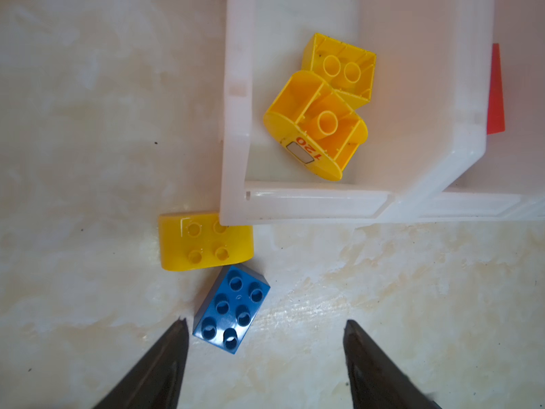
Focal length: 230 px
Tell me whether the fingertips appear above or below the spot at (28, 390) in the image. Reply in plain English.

The fingertips appear above the spot at (28, 390) in the image.

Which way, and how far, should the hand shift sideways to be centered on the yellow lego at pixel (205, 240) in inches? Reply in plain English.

Maybe 1.4 in left.

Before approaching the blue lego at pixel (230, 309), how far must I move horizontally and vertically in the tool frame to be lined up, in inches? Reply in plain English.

Move 0.9 in left and 1.6 in down.

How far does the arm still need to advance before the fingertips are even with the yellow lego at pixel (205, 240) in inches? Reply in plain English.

2.2 in ahead.

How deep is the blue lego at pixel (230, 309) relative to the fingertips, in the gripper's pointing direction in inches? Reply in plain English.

1.7 in or so.

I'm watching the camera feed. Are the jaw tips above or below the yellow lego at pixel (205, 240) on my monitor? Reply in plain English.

In the photo, the jaw tips are below the yellow lego at pixel (205, 240).

